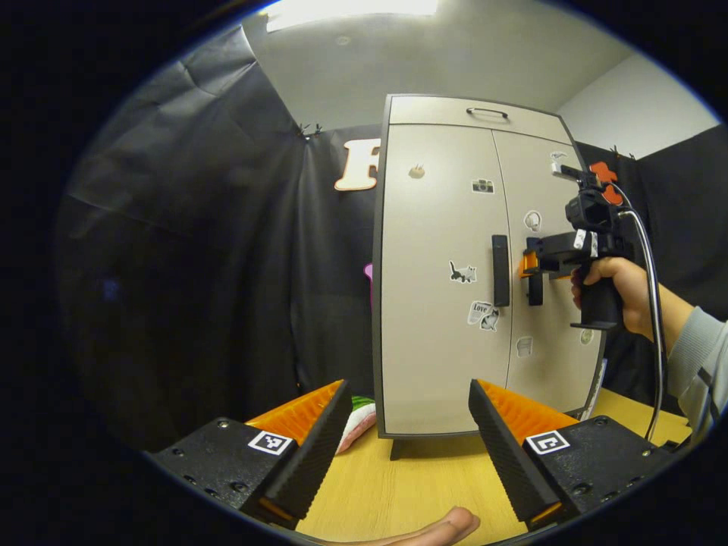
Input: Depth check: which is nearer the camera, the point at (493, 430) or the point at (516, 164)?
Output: The point at (493, 430).
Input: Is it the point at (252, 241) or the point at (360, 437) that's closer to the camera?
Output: The point at (360, 437).
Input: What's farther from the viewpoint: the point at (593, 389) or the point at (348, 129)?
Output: The point at (348, 129).
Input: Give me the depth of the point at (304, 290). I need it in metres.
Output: Approximately 0.94 m.
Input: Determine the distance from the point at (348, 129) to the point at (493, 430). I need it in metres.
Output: Approximately 1.26 m.
